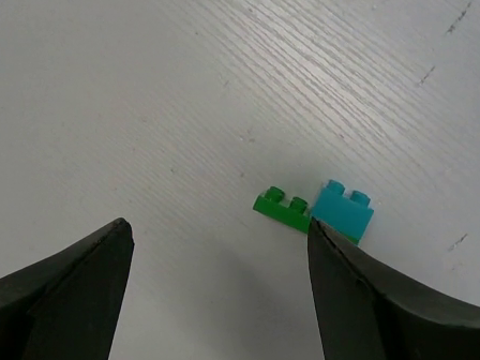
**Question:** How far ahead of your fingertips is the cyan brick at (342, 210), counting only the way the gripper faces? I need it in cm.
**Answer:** Roughly 5.7 cm ahead of the tips.

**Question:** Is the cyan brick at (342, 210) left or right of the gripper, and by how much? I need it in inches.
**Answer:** It's 2.6 in right.

